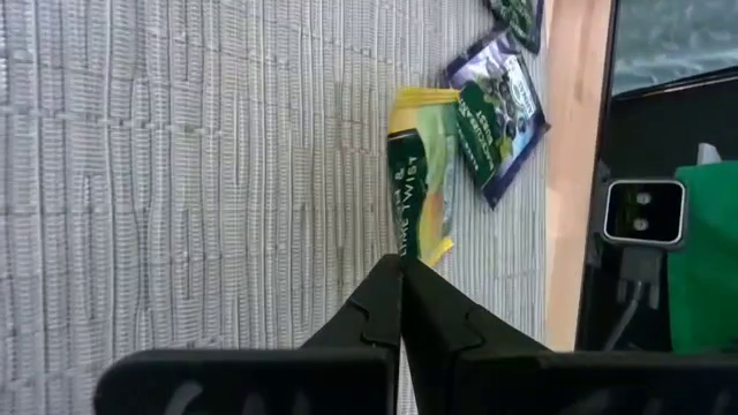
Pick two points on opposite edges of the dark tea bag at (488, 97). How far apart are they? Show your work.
Actual size ~ 6.4 cm
Edge pixels: (469, 47), (517, 169)
Apparent size = sqrt((517 - 469)**2 + (169 - 47)**2) = 131 px
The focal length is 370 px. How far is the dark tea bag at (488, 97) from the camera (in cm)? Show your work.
Distance = focal length * actual size / apparent size = 370 * 6.4 / 131 = 18.1 cm
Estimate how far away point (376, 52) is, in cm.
13.0
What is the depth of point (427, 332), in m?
0.075
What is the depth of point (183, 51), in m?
0.089
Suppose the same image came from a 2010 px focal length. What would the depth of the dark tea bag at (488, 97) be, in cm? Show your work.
Distance = focal length * actual size / apparent size = 2010 * 6.4 / 131 = 98.2 cm
